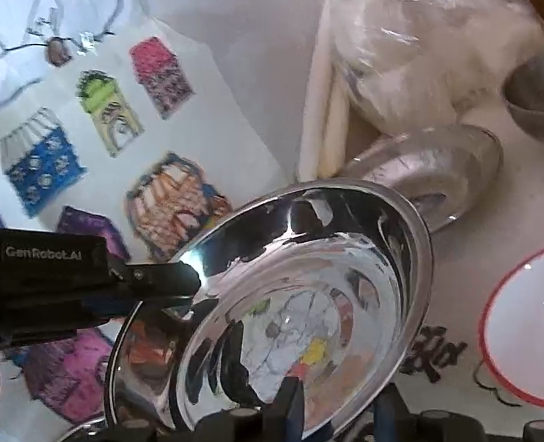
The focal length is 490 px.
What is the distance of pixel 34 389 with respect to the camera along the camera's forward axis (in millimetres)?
327

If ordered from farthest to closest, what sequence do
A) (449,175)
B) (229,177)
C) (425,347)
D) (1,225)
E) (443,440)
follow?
(229,177) → (449,175) → (1,225) → (425,347) → (443,440)

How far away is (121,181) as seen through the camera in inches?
14.39

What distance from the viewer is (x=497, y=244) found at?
27.1 cm

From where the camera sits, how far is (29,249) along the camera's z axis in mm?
179

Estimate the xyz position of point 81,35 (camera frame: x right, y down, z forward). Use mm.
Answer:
(-148, -143, 341)

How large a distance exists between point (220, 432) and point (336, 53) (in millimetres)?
404

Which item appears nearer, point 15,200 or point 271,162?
point 15,200

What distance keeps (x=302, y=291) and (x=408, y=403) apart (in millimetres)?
74

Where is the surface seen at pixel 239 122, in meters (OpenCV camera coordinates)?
(-0.029, -0.085, 0.420)

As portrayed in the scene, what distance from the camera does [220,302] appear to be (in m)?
0.231

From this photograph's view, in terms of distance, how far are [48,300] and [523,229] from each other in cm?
26.0

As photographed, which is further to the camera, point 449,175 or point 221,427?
point 449,175

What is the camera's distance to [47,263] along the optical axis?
18.3 centimetres

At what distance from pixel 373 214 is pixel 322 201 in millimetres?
30

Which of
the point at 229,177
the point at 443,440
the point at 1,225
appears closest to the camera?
the point at 443,440

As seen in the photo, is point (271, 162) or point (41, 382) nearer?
point (41, 382)

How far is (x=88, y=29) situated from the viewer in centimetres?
34.3

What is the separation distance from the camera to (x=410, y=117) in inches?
16.58

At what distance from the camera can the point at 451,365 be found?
0.722ft

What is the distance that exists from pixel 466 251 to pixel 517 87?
0.450 feet

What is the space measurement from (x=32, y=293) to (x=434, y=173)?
0.992 feet

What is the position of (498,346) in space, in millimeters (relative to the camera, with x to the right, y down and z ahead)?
(88, 48, 174)
